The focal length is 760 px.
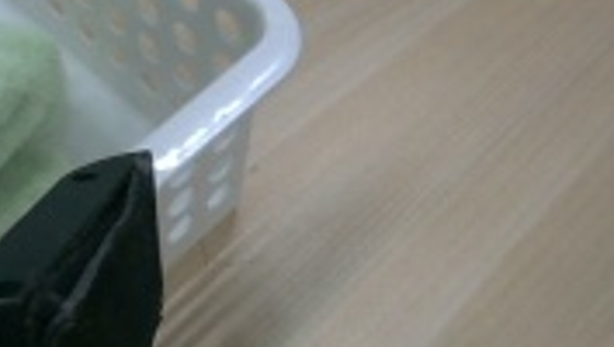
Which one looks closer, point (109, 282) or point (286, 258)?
point (109, 282)

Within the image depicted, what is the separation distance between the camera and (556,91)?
0.947ft

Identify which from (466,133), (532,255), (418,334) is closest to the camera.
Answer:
(418,334)

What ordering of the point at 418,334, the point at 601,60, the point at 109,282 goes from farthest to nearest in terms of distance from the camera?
the point at 601,60
the point at 418,334
the point at 109,282

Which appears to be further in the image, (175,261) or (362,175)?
(362,175)

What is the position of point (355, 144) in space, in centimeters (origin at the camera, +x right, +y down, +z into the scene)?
(1.7, -1.0, 26.2)

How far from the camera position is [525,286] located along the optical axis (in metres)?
0.239

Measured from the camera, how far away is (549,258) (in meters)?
0.246

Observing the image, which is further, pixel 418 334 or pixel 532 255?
pixel 532 255

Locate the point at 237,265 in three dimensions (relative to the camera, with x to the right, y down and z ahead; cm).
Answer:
(-2.1, 2.8, 23.1)

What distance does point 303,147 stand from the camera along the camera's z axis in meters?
0.259

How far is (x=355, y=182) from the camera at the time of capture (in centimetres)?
25.4

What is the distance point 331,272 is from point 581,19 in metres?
0.167

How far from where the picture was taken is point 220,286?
22.7cm

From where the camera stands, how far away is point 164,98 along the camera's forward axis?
9.37 inches

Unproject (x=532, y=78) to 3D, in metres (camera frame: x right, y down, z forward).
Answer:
(0.089, -0.038, 0.291)

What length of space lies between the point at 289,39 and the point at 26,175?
97 mm

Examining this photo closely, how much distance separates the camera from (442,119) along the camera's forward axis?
273 mm

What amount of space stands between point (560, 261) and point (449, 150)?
0.176 feet

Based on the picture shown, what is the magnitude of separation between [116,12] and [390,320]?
4.87 inches

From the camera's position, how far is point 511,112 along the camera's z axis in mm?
280

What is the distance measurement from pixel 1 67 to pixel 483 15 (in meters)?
0.189

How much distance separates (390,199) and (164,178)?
0.115 m
